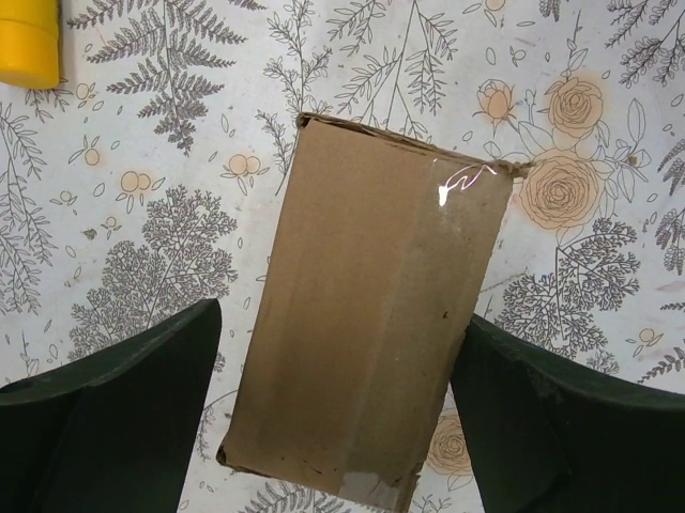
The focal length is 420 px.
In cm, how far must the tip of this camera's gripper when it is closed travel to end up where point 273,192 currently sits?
9.3

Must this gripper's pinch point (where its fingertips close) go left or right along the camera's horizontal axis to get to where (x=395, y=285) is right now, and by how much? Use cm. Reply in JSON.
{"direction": "right", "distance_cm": 1.9}

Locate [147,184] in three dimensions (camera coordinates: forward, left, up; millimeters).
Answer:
(222, 99, 40)

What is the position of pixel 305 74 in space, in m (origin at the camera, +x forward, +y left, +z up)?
(0.210, 0.014, 0.094)

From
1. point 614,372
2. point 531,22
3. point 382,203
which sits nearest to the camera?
point 382,203

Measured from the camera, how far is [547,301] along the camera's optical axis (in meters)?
0.22

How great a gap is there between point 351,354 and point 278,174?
125 millimetres

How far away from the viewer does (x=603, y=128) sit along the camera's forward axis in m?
0.21

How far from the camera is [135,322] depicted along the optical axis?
0.23m

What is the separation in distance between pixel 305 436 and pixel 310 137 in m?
0.09

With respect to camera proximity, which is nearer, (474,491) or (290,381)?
(290,381)

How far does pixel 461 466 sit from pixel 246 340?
14.0 cm

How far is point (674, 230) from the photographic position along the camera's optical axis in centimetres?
21.1

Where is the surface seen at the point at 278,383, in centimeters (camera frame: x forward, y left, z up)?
(12.4, 1.6, -3.6)

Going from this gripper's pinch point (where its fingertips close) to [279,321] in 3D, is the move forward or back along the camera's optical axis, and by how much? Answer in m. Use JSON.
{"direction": "back", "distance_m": 0.028}

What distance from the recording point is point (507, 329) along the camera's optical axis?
0.22 meters

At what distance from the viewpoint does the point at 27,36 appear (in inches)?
7.49

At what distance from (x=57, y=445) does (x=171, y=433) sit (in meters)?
0.05

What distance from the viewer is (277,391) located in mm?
125

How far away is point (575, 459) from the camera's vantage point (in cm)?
6.8

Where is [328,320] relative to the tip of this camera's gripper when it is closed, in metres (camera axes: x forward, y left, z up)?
(-0.029, 0.000, 0.001)

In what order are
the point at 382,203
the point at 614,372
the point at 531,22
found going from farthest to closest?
the point at 614,372 → the point at 531,22 → the point at 382,203

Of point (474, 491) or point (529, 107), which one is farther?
point (474, 491)

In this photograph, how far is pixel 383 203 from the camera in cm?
11.6

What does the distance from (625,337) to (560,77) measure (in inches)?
5.44

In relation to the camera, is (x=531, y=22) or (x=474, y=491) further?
(x=474, y=491)

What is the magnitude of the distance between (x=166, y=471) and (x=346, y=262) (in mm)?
71
